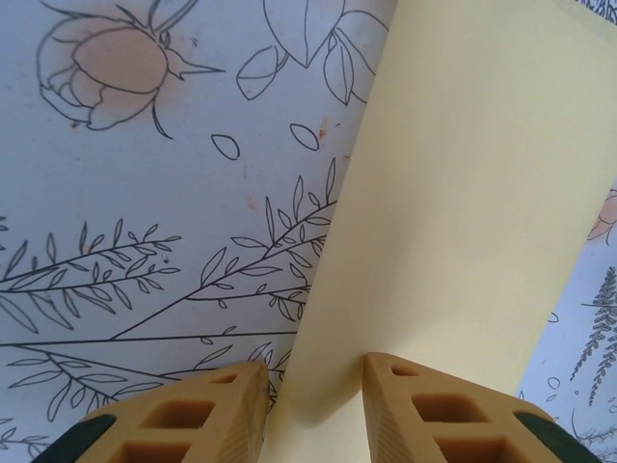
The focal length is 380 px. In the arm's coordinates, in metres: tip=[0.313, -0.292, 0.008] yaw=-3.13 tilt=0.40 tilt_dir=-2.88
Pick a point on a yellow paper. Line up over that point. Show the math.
Yellow paper: at (483, 169)
Spot straight below the gripper: (309, 368)
Error right in the image ≈ 0.048 m
Error up in the image ≈ 0.046 m
Image right, in the arm's axes = (cos(yaw), sin(yaw)) = (cos(-3.13), sin(-3.13)) = (-1.000, -0.012)
Image up, in the arm's axes = (-sin(yaw), cos(yaw)) = (0.012, -1.000)
Move = error right · image right + error up · image up = 0.048 · (-1.000, -0.012) + 0.046 · (0.012, -1.000) = (-0.047, -0.047) m
New position = tip + move = (0.313, -0.292) + (-0.047, -0.047) = (0.266, -0.339) m
Distance to move = √((-0.047)² + (-0.047)²) = 0.066 m
Lined up before the move (within 0.02 m)? 0.066 ≥ 0.02, so no
